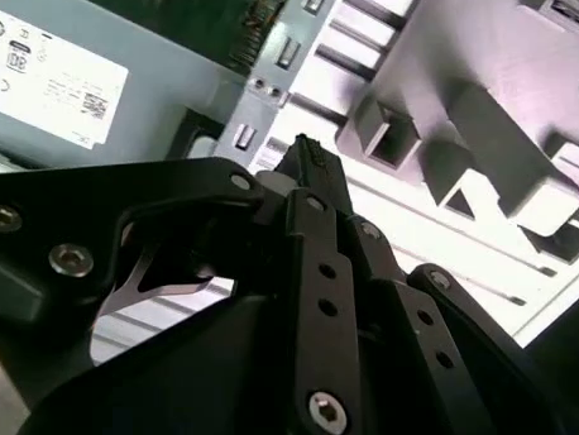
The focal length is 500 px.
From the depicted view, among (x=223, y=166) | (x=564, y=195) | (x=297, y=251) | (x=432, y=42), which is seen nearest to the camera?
(x=297, y=251)

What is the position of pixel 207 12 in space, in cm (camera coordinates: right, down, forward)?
(-4.1, -10.3, 24.6)

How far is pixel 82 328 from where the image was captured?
0.249 ft

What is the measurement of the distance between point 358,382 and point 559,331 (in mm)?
1755

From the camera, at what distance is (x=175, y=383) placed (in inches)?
2.71

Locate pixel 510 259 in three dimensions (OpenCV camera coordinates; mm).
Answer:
(194, 37, 446)

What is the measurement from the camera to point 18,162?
0.216m

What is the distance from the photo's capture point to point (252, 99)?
0.190 m

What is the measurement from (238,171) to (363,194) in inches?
11.69

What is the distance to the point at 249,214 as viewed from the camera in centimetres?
11.7

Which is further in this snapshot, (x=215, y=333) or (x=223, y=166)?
(x=223, y=166)

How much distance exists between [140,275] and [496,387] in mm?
77

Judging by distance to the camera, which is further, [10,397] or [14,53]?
[14,53]

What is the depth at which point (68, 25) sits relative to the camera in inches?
7.42

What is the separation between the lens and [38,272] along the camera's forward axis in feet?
0.232

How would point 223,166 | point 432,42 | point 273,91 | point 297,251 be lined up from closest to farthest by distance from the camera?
point 297,251, point 223,166, point 273,91, point 432,42

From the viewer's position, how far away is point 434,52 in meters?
0.340

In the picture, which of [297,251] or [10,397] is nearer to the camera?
[10,397]

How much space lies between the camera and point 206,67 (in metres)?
0.197

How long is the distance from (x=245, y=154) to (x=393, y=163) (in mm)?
170

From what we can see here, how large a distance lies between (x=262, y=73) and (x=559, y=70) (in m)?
0.258

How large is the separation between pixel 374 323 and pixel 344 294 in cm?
1.5

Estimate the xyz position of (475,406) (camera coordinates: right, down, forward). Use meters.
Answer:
(0.029, 0.030, 0.080)
